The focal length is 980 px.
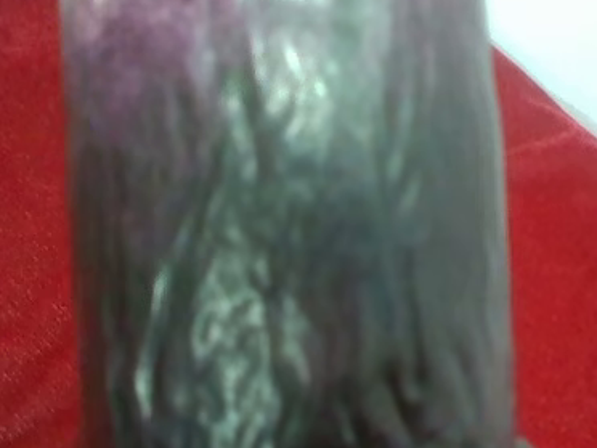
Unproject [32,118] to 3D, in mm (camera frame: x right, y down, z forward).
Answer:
(-126, -50, 479)

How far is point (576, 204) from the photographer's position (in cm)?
44.8

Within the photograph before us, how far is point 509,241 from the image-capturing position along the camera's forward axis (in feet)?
1.421

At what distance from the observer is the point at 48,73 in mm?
500

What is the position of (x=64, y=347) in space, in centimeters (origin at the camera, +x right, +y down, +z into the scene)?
(-9.3, 4.9, 39.5)

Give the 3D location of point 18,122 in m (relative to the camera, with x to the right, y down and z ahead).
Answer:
(-0.132, -0.047, 0.476)

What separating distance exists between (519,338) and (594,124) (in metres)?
0.134

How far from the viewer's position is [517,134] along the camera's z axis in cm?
47.7

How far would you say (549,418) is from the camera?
37.7cm

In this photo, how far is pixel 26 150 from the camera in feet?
1.525

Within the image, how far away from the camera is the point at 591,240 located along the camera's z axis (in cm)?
43.5

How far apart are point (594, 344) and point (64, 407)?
0.213m

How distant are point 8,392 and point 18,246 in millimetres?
73

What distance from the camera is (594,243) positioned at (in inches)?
17.08

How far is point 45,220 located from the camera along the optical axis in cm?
43.7

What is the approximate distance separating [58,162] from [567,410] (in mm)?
250
